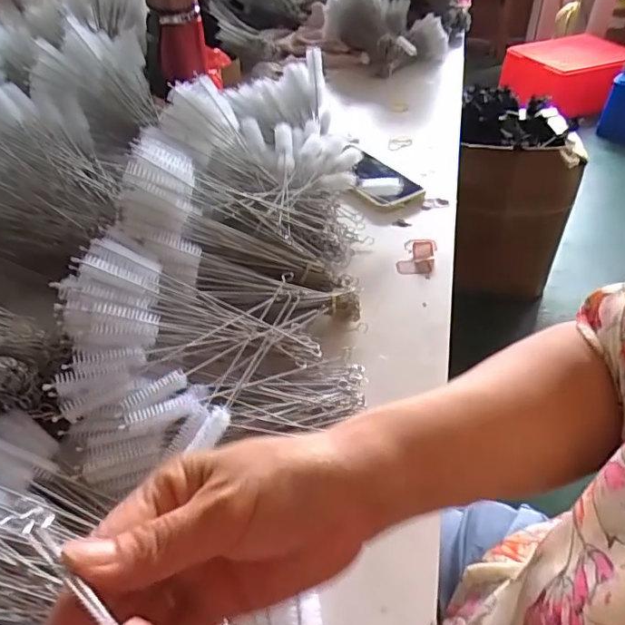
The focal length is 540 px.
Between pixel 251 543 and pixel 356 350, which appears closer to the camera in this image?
pixel 251 543

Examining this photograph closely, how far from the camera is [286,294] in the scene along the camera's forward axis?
495mm

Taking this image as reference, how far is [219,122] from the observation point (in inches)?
22.20

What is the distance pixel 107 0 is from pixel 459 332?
122.1 centimetres

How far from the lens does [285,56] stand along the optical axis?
40.82 inches

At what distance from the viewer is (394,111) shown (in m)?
0.89

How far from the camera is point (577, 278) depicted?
173.6 cm

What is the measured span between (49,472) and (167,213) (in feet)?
0.74

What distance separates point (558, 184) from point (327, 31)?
2.536 feet

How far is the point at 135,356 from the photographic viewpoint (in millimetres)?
391

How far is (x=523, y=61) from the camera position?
2.43 metres

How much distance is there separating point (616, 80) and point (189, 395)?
258.2 centimetres

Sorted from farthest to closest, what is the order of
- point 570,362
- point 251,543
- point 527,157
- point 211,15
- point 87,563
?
1. point 527,157
2. point 211,15
3. point 570,362
4. point 251,543
5. point 87,563

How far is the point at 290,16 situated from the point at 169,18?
0.56 metres

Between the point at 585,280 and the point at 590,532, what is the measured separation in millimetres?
1719

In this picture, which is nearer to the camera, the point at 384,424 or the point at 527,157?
the point at 384,424

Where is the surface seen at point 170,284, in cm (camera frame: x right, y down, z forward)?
(-11.7, -2.3, 43.8)

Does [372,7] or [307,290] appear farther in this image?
[372,7]

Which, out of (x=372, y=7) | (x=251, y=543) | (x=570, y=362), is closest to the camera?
(x=251, y=543)

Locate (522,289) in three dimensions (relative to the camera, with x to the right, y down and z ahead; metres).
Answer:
(0.606, -0.065, 1.547)

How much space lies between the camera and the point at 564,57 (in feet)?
7.96

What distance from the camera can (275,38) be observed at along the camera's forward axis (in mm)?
1014

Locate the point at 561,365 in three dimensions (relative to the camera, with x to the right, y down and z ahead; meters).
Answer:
(0.139, 0.029, 0.300)
